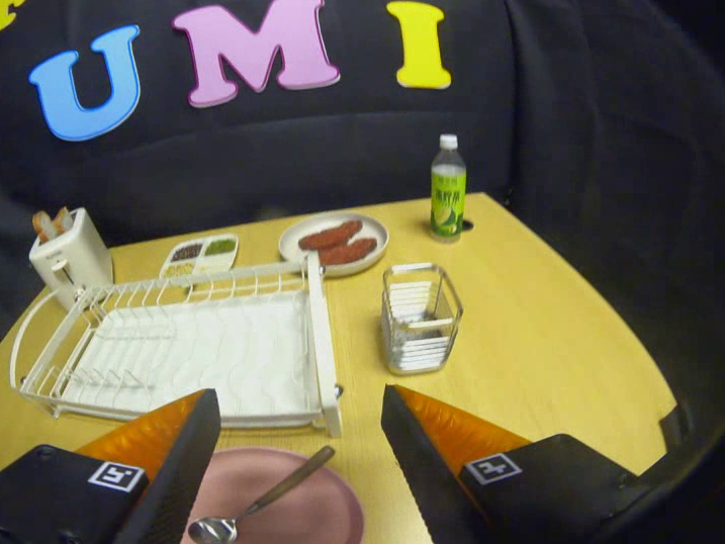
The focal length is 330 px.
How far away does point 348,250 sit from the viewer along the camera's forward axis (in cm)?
55.6

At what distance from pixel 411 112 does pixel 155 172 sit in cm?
64.1

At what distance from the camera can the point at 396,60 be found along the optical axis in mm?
630

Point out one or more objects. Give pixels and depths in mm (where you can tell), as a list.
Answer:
- spoon (253,508): 212 mm
- rack (182,346): 400 mm
- plate (293,533)
- basket (420,318)
- tabletop (557,360): 348 mm

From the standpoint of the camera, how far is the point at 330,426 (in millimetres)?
275

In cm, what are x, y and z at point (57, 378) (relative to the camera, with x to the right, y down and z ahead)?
(-45.6, 20.1, 31.9)

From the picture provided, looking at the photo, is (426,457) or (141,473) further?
(426,457)

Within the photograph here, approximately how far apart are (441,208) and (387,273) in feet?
0.786

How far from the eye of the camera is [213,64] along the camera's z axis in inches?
20.42

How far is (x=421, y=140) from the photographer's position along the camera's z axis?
2.546ft

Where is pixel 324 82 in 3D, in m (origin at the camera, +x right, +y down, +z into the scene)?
(-0.065, -0.484, 0.622)

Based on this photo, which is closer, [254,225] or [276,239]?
[276,239]

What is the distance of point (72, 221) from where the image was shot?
47.3cm

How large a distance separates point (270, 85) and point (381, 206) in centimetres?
40.2

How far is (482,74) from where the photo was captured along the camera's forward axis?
70.4 centimetres

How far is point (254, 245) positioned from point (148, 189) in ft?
1.097

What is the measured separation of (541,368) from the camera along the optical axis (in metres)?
0.342

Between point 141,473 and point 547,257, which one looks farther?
point 547,257
